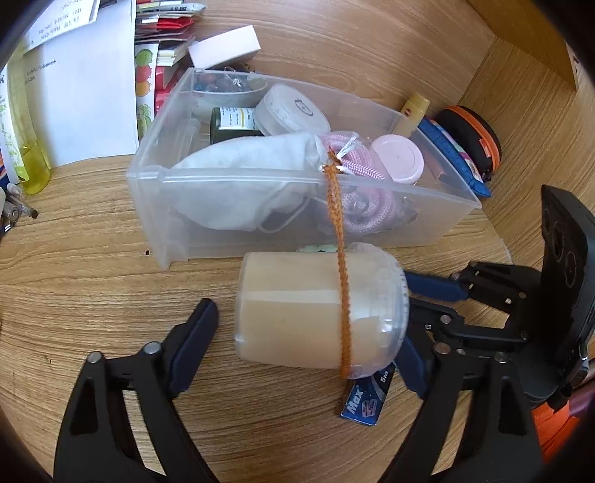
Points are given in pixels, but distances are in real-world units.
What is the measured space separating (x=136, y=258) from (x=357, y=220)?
0.15 meters

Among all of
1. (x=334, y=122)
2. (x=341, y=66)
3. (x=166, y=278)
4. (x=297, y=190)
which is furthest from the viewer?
(x=341, y=66)

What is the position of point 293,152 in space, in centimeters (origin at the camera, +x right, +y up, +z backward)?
(-0.2, 4.4, -11.0)

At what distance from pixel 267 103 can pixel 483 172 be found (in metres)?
0.38

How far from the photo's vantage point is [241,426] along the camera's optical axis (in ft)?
0.29

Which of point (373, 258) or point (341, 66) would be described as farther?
point (341, 66)

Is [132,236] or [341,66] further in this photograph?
[341,66]

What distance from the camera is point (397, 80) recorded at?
0.30 meters

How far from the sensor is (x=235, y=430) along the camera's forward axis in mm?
87

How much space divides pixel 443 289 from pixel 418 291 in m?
0.02

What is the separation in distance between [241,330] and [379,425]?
114 mm

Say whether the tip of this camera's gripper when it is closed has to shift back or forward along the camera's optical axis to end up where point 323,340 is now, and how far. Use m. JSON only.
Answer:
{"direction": "back", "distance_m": 0.049}

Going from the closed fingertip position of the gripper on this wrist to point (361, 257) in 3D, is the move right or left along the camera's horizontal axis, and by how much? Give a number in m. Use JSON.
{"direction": "right", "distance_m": 0.028}

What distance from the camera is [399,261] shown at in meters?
0.19

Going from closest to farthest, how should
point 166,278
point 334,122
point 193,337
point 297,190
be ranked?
1. point 193,337
2. point 297,190
3. point 166,278
4. point 334,122

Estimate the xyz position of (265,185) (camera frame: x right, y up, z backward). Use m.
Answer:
(-0.014, 0.023, -0.093)

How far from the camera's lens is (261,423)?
0.09m

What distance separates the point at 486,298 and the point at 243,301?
0.576 feet

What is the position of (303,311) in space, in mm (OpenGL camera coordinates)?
(2, -27, -83)

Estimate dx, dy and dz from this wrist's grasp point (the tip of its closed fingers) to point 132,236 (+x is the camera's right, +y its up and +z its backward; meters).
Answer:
(-0.117, 0.037, -0.001)

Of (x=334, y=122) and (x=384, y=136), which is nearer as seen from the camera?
(x=384, y=136)

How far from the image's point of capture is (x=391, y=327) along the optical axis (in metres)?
0.08

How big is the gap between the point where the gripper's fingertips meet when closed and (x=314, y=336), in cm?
4.9

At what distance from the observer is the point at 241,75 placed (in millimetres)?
169

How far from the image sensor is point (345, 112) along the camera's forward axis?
0.750 ft

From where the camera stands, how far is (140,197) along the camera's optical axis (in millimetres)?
76

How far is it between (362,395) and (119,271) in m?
0.17
